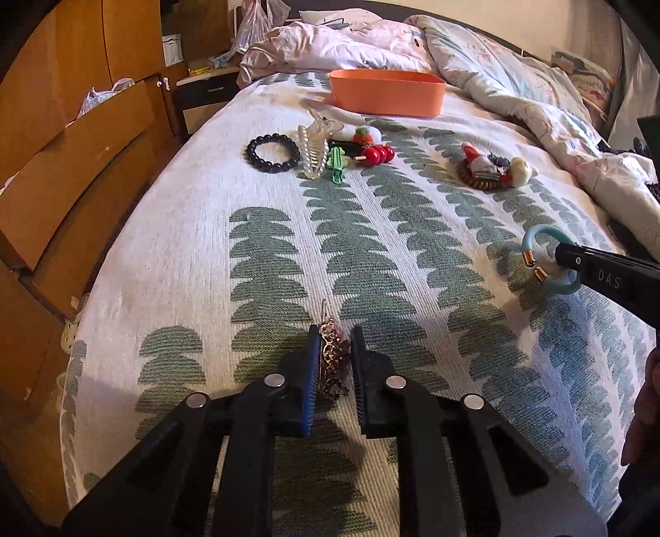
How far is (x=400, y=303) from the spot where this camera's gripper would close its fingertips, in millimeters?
49

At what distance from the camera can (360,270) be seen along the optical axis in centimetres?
16.3

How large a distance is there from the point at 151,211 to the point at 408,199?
25.0 centimetres

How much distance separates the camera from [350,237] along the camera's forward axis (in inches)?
7.13

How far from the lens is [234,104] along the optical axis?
1.456 ft

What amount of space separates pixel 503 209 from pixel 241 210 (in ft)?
0.795

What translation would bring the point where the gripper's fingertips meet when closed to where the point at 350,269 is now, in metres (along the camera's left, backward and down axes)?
(-0.013, -0.033, -0.034)

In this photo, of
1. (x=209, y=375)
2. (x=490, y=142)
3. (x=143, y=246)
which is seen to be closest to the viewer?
(x=209, y=375)

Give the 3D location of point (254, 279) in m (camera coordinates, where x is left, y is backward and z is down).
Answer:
(0.047, -0.152, 0.007)

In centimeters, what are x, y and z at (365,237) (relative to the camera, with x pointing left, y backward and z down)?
(-2.5, -18.3, -2.3)

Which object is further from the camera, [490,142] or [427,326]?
[490,142]

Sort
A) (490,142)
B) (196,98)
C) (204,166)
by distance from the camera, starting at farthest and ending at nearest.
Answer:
(196,98) → (490,142) → (204,166)

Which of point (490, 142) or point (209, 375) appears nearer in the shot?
point (209, 375)

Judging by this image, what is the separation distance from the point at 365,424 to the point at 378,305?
0.092m

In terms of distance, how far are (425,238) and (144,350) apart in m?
0.206

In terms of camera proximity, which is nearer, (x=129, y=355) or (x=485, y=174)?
(x=129, y=355)

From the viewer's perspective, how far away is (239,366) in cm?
11.5

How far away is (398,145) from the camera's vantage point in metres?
0.299

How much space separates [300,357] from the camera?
9.1cm

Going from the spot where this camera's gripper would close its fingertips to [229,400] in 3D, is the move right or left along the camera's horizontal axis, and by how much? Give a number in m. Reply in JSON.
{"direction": "left", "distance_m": 0.032}

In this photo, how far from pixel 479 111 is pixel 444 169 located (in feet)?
1.411

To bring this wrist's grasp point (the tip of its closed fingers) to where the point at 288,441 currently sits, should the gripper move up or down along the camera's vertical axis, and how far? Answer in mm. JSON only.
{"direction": "down", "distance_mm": 43}

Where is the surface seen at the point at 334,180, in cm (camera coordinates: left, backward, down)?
(-0.3, -23.0, -8.3)

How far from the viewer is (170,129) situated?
3.781 feet

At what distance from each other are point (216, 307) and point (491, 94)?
0.801 metres

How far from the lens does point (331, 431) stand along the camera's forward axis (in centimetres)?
10.0

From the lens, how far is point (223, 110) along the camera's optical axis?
45.8cm
